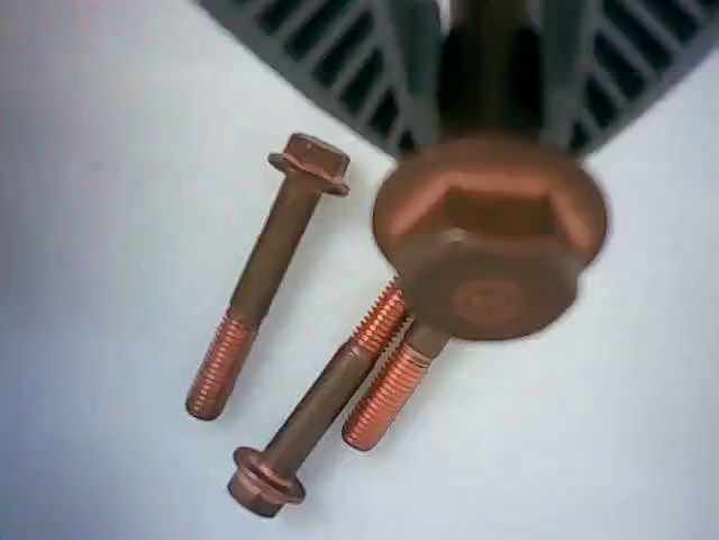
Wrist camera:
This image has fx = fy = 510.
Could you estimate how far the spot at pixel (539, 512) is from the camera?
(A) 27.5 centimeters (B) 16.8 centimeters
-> (A) 27.5 centimeters
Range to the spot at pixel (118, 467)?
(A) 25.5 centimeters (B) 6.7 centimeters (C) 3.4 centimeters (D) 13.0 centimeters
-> (A) 25.5 centimeters
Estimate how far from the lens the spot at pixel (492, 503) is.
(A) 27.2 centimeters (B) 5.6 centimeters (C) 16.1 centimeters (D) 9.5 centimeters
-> (A) 27.2 centimeters
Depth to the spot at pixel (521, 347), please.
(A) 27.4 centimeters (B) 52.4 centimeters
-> (A) 27.4 centimeters
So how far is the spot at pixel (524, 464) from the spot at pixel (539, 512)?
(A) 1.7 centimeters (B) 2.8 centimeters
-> (B) 2.8 centimeters
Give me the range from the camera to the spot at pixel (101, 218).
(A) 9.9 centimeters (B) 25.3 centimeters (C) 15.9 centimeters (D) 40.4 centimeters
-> (B) 25.3 centimeters
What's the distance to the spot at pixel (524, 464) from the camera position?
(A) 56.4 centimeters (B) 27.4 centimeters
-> (B) 27.4 centimeters
